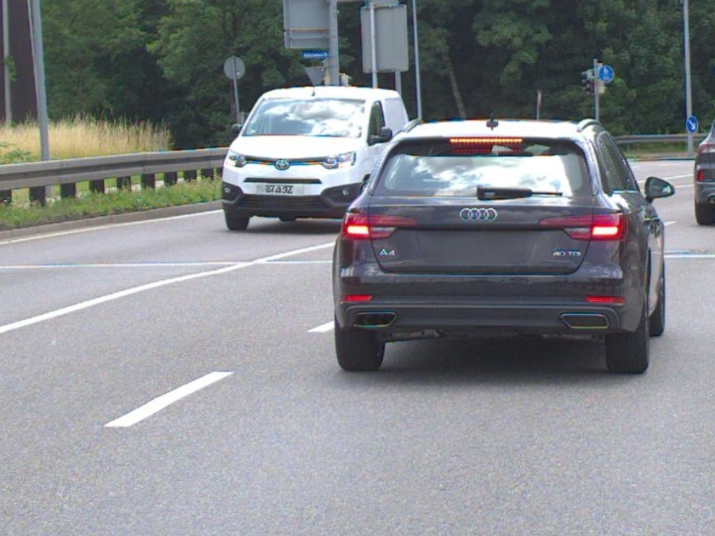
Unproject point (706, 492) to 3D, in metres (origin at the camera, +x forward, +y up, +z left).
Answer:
(11.69, -0.89, -1.40)

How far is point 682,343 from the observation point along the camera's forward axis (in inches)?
749

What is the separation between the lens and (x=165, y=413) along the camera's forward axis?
48.0ft

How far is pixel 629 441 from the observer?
1341cm

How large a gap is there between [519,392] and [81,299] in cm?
797

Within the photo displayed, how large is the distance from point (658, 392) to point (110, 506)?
502 cm

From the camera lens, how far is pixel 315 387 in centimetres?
1596

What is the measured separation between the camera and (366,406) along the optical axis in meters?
15.0

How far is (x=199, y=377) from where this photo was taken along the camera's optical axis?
16.6 metres

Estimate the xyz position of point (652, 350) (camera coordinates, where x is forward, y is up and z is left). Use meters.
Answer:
(15.80, -0.45, -1.60)

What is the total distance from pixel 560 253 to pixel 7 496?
4.77 m

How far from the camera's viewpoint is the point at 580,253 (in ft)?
50.7

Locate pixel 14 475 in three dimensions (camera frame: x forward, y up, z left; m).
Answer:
(12.18, -0.86, 1.42)

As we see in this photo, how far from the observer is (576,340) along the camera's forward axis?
1611 cm

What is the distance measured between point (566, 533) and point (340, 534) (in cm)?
82

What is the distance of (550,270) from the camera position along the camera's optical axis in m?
15.5

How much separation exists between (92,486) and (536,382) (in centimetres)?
484

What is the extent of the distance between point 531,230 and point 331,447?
261 cm
